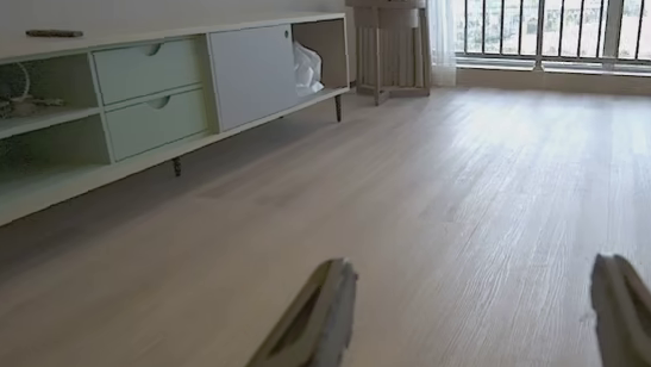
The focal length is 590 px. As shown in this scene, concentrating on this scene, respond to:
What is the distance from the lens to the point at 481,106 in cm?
300.1

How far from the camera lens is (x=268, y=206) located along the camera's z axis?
1.871 m

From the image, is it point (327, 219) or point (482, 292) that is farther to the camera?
point (327, 219)

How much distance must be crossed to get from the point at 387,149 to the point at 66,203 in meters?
1.077

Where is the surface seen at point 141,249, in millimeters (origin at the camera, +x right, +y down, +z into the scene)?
(-452, 169, 1653)

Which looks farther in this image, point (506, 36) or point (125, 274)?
point (506, 36)

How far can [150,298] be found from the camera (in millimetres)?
1390

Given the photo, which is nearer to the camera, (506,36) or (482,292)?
(482,292)

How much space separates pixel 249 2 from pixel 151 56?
1037mm

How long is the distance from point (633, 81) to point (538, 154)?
56.45 inches

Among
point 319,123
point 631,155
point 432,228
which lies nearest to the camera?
point 432,228

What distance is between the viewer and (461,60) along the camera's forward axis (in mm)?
3646

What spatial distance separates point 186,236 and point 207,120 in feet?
1.412

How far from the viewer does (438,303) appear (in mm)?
1228

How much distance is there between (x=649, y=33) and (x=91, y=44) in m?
2.935

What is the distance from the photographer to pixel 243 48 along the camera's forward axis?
2.043 meters

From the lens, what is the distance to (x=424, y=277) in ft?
4.395

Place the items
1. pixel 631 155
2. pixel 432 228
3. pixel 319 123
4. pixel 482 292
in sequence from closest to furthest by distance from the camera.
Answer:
pixel 482 292, pixel 432 228, pixel 631 155, pixel 319 123

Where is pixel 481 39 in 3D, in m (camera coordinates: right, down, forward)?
(0.966, -0.901, 3.617)

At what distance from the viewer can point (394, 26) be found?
3.216 meters

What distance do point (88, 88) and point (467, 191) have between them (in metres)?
1.067

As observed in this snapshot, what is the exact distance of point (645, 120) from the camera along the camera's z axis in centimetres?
254.8

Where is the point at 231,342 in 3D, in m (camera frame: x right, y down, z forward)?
(-0.168, 0.300, 1.188)
